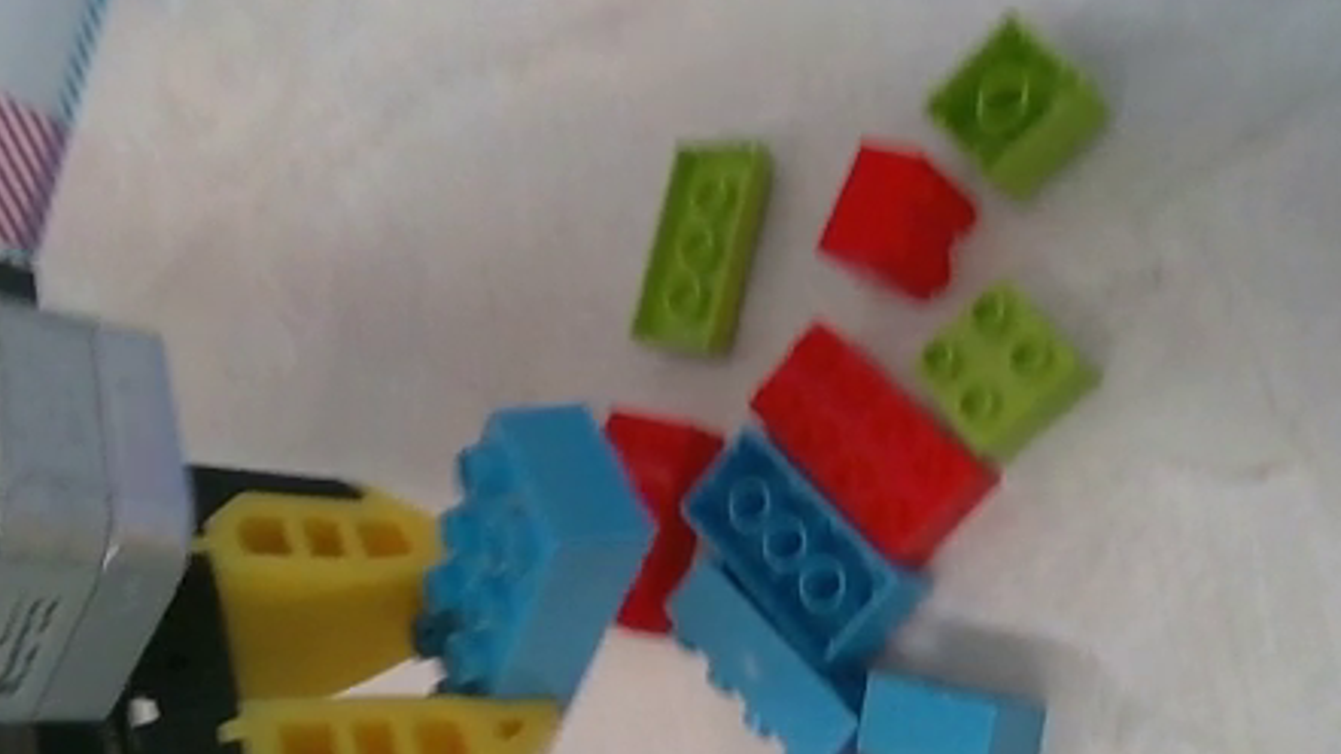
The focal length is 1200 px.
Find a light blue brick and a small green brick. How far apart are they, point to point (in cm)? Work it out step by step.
Light blue brick: at (968, 743), depth ~ 26.4 cm
Small green brick: at (719, 186), depth ~ 36.6 cm
Difference across the image ~ 15.7 cm
Depth difference = 36.6 - 26.4 = 10.2 cm
Total distance = sqrt(difference across the image**2 + depth difference**2) = sqrt(15.7**2 + 10.2**2) = 18.7 cm
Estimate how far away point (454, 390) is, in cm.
44.0
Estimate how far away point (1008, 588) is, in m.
0.297
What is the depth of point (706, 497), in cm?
33.3
